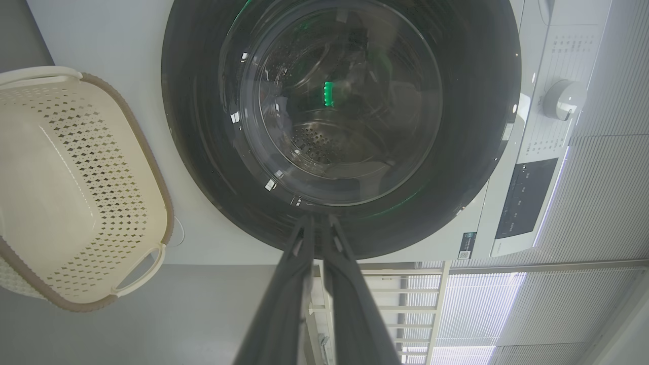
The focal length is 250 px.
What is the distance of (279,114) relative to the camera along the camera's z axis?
16.88 inches

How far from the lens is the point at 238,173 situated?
0.42 meters

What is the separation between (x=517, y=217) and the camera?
489mm

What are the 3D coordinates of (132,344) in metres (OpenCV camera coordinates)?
(-0.437, 0.338, 0.540)

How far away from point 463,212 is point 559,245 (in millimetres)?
812

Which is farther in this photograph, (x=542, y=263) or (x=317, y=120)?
(x=542, y=263)

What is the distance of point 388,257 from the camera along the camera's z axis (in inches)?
19.24

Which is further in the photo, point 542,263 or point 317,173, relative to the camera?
point 542,263

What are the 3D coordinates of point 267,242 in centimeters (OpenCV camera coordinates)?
(-10.8, 8.9, 46.3)

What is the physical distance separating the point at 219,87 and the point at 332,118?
0.19m

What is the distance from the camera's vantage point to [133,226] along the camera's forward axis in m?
0.45

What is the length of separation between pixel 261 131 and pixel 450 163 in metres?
0.32

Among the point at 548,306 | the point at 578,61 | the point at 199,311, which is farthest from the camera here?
the point at 548,306

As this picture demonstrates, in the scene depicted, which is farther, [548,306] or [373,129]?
[548,306]

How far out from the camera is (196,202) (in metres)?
0.49

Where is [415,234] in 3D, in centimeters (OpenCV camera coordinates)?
(15.5, 6.8, 42.6)

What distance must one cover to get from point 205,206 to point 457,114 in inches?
18.63

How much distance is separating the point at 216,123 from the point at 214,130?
0.01 m

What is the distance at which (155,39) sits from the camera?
0.37 metres

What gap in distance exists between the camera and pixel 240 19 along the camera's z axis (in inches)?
13.40

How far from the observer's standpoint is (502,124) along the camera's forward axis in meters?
0.34

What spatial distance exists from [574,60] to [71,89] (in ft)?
2.54

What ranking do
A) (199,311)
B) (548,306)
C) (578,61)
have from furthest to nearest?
(548,306) > (199,311) > (578,61)
